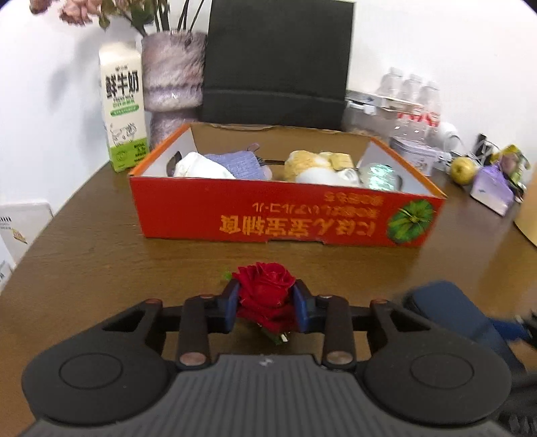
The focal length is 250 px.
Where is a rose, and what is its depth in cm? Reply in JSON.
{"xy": [265, 302], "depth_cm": 13.2}
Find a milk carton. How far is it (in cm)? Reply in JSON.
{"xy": [120, 60], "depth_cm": 28.2}
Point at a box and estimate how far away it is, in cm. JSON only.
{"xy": [215, 210], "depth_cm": 21.8}
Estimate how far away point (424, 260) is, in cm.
23.9
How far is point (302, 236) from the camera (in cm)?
24.0
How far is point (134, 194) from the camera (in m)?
0.206
